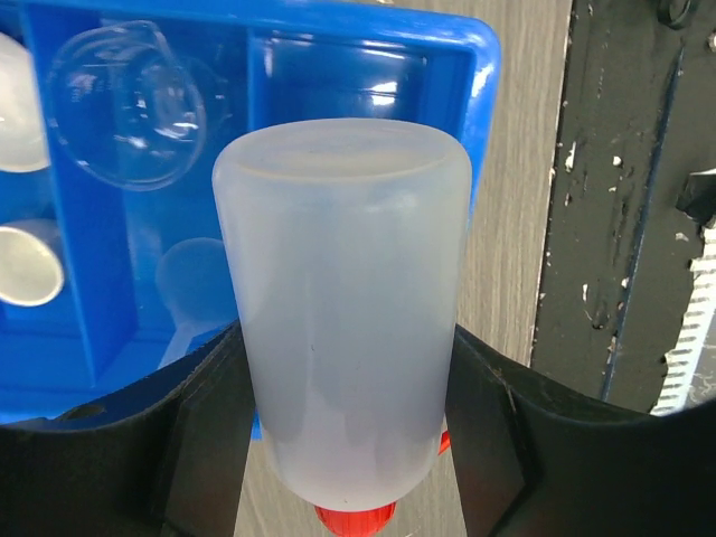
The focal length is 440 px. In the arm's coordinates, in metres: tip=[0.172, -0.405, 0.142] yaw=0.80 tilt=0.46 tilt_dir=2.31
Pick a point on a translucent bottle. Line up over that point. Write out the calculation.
Translucent bottle: pixel (344, 212)
Where the gripper would land: (349, 324)
Gap right in the picture ≈ -0.001 m
Gap up in the picture ≈ 0.054 m
Picture right, in the arm's axes = (cos(yaw), sin(yaw)) = (cos(0.80), sin(0.80)) = (0.697, 0.717)
Picture up, in the arm's axes = (-sin(yaw), cos(yaw)) = (-0.717, 0.697)
Move = gap right · picture right + gap up · picture up = -0.001 · (0.697, 0.717) + 0.054 · (-0.717, 0.697) = (-0.039, 0.037) m
Target = tip + move = (0.172, -0.405) + (-0.039, 0.037) = (0.133, -0.368) m
Distance to move = √((-0.039)² + 0.037²) = 0.054 m
Lined up before the move (within 0.02 m)? 0.054 ≥ 0.02, so no
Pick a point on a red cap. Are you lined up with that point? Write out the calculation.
Red cap: pixel (339, 519)
Where the gripper would land: (349, 324)
Gap right in the picture ≈ -0.004 m
Gap up in the picture ≈ -0.047 m
Picture right, in the arm's axes = (cos(yaw), sin(yaw)) = (cos(0.80), sin(0.80)) = (0.697, 0.717)
Picture up, in the arm's axes = (-sin(yaw), cos(yaw)) = (-0.717, 0.697)
Move = gap right · picture right + gap up · picture up = -0.004 · (0.697, 0.717) + (-0.047) · (-0.717, 0.697) = (0.031, -0.036) m
Target = tip + move = (0.172, -0.405) + (0.031, -0.036) = (0.203, -0.441) m
Distance to move = √(0.031² + (-0.036)²) = 0.048 m
Lined up (within 0.02 m)? 0.048 ≥ 0.02, so no
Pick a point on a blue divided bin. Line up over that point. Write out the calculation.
Blue divided bin: pixel (294, 60)
Where the gripper would land: (349, 324)
Gap right in the picture ≈ -0.025 m
Gap up in the picture ≈ 0.085 m
Picture right, in the arm's axes = (cos(yaw), sin(yaw)) = (cos(0.80), sin(0.80)) = (0.697, 0.717)
Picture up, in the arm's axes = (-sin(yaw), cos(yaw)) = (-0.717, 0.697)
Move = gap right · picture right + gap up · picture up = -0.025 · (0.697, 0.717) + 0.085 · (-0.717, 0.697) = (-0.078, 0.041) m
Target = tip + move = (0.172, -0.405) + (-0.078, 0.041) = (0.094, -0.364) m
Distance to move = √((-0.078)² + 0.041²) = 0.088 m
Lined up before the move (within 0.02 m)? 0.088 ≥ 0.02, so no
